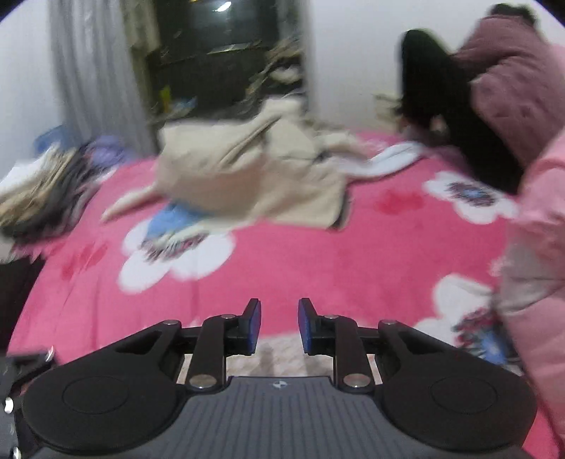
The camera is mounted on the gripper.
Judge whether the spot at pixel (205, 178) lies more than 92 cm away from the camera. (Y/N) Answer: N
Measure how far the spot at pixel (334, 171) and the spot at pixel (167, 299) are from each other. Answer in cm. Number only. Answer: 33.0
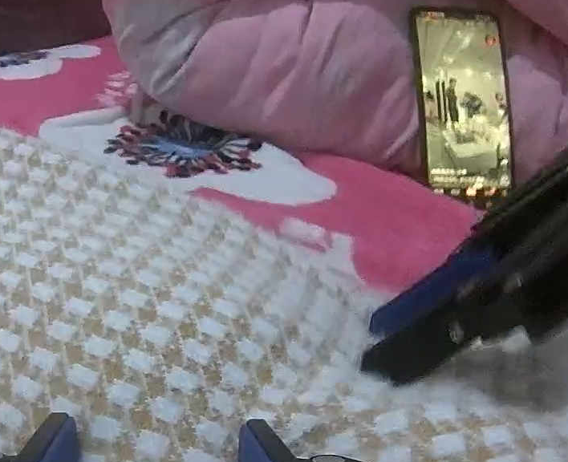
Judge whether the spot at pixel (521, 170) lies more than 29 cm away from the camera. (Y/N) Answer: Y
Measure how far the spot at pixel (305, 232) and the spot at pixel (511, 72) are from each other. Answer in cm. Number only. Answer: 24.3
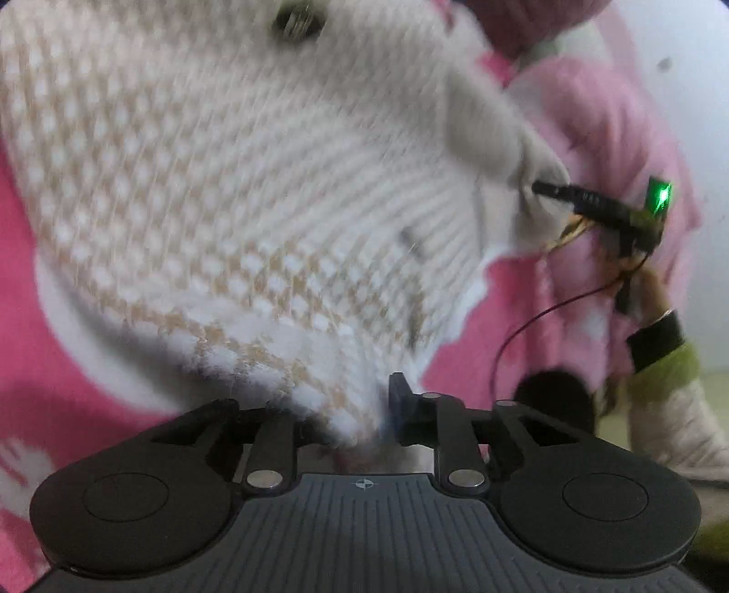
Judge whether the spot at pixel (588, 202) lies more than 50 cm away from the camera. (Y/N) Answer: N
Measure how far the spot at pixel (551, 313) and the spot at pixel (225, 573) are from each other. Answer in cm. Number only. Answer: 63.2
